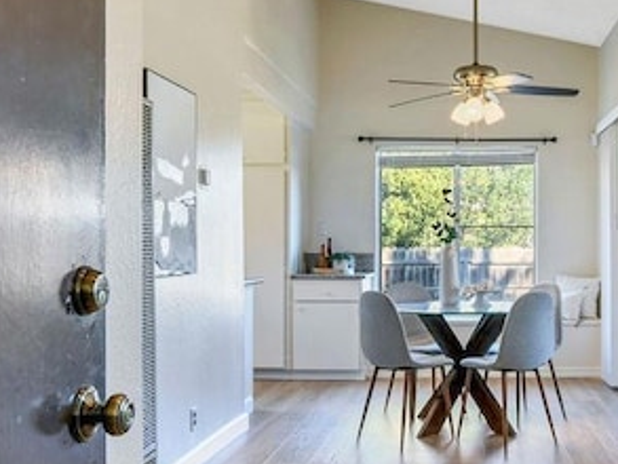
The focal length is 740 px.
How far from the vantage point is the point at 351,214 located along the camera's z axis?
22.3ft

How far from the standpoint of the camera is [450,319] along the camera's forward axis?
4.37 m

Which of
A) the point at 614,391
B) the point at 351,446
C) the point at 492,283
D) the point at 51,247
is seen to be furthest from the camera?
the point at 492,283

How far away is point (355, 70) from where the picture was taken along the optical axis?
680cm

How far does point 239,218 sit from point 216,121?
673 mm

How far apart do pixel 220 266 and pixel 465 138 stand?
3.16m

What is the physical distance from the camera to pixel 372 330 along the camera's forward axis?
4.34 m

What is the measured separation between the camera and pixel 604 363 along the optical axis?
19.1 feet

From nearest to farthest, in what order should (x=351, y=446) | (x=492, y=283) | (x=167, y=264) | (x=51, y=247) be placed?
(x=51, y=247) → (x=167, y=264) → (x=351, y=446) → (x=492, y=283)

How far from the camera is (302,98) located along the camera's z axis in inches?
245

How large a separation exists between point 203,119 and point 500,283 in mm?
3642

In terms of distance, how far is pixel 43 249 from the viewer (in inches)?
37.3

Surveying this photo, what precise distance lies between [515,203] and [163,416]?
414 centimetres

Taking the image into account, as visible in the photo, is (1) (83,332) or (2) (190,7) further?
(2) (190,7)

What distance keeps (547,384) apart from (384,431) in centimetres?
196

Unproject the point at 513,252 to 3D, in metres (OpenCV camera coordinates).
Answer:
(1.88, 0.19, 6.60)

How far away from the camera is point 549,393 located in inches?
217

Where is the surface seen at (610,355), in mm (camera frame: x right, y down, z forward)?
(2402, 992, 5619)

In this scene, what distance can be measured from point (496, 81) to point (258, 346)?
10.6 ft

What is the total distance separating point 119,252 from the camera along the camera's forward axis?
125cm

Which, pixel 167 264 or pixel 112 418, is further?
pixel 167 264

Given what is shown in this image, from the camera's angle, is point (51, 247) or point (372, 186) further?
point (372, 186)

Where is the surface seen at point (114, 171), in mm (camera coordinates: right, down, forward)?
(-289, -93, 1218)
